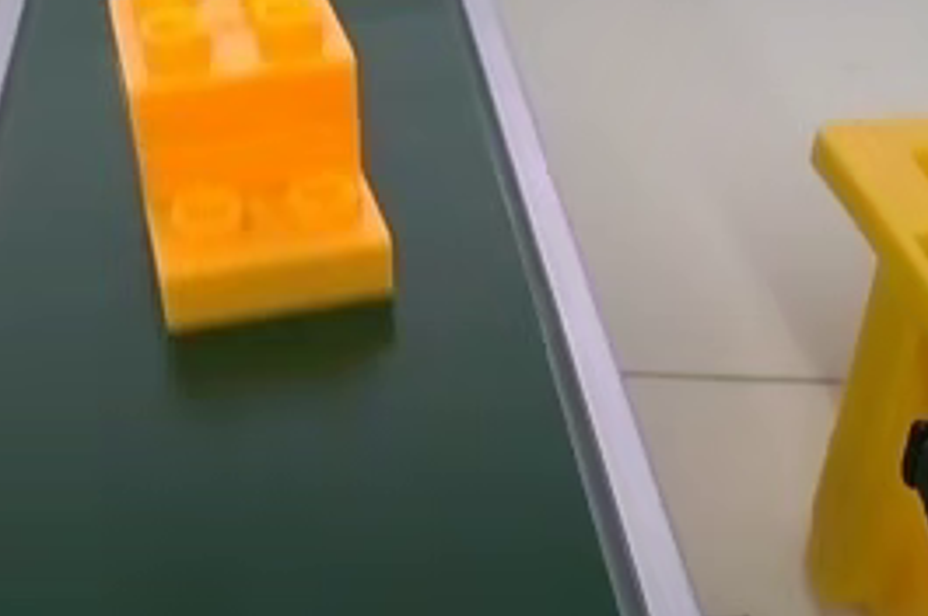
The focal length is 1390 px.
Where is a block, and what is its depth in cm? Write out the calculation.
Location: (243, 134)
Opposite edges: (137, 155), (357, 116)
Apparent span = √((357 - 137)² + (155 - 116)²) = 223 px
True span ≈ 3.1 cm
Distance from the camera = focal length · true span / apparent span = 1390 · 3.1 / 223 = 19.3 cm
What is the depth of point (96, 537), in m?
0.16
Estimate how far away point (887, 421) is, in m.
0.20
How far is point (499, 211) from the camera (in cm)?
20.9
